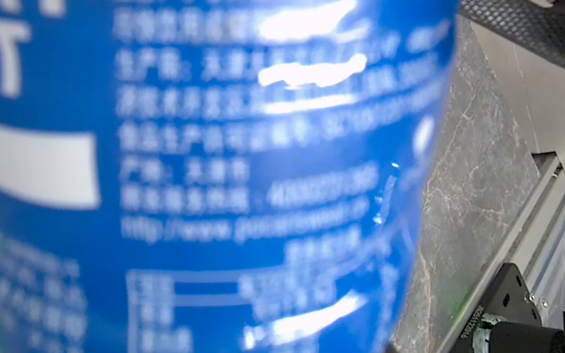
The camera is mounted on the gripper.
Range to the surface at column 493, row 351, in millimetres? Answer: 485 mm
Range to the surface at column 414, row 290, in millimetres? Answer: 462 mm
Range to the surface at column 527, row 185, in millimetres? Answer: 640 mm
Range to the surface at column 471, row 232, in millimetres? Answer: 540 mm
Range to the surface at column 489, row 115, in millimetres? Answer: 608 mm
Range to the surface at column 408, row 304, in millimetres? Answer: 455 mm
